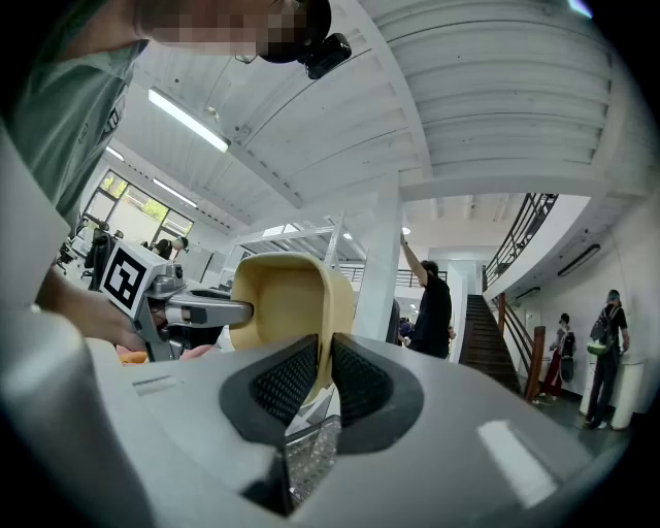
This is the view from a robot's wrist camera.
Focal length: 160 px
If I'm looking through this camera, how far away is the point at (429, 347)? Tell me briefly.
Somewhere near 1.04 m.
Estimate the distance from the camera to the point at (327, 142). Tell me briefly.
Close to 1.36 m.
Which one is deeper in the image, the point at (358, 124) or the point at (318, 216)? Answer in a sentence.
The point at (318, 216) is the more distant one.
How far off is the point at (310, 171) from whoever took this picture? Tell me briefly.
1.79 m or so.
Let me check the distance from the point at (327, 142) to the point at (420, 189). Answer in a sentence.
I'd say 1.04 m.
